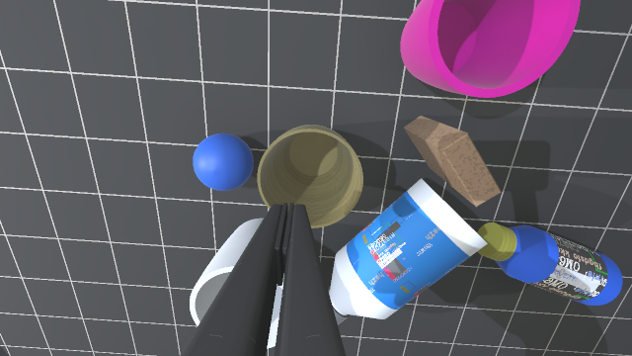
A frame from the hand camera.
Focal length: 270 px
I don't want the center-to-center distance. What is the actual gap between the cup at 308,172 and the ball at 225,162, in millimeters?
20
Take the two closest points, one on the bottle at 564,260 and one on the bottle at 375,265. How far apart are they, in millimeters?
18
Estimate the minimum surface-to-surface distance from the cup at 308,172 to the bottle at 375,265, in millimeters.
43
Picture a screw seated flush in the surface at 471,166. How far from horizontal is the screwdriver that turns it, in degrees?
90
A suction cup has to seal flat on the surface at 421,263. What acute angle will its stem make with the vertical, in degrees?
9
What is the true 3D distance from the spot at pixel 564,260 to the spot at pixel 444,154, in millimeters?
158
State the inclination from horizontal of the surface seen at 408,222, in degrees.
58
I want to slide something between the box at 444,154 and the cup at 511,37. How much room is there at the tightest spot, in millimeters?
19
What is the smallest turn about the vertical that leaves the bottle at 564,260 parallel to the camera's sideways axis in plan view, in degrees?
22
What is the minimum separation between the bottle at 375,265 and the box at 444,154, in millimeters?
11
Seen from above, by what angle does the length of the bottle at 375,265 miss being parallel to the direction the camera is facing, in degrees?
39
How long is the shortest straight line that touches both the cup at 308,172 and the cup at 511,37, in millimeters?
59
